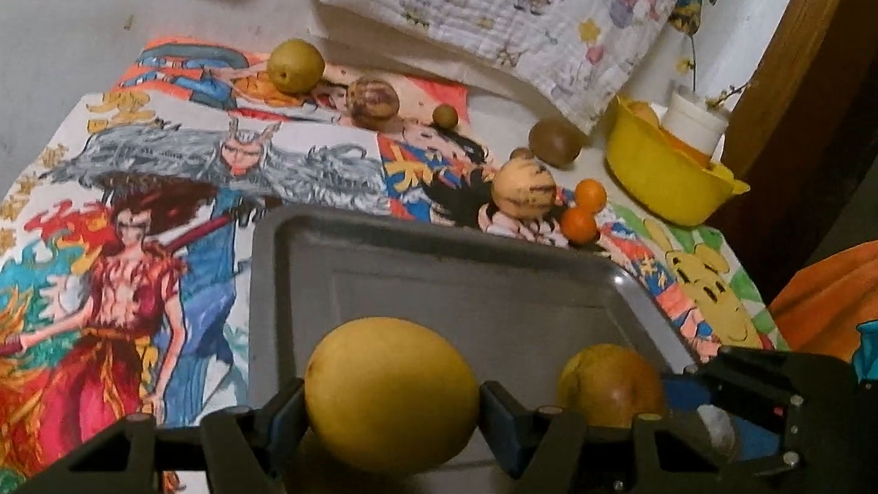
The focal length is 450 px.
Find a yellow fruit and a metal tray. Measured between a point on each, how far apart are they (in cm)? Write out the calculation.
Yellow fruit: pixel (392, 395), depth ≈ 12.9 cm
Metal tray: pixel (450, 277), depth ≈ 28.3 cm
Gap in the image plane ≈ 5.0 cm
Depth gap = 28.3 - 12.9 = 15.4 cm
Total distance = √(gap in the image plane² + depth gap²) = √(5.0² + 15.4²) = 16.2 cm
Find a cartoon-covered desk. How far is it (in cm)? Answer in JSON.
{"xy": [82, 235], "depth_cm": 19.8}
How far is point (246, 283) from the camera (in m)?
0.225
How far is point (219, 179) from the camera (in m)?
0.275
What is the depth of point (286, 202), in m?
0.281
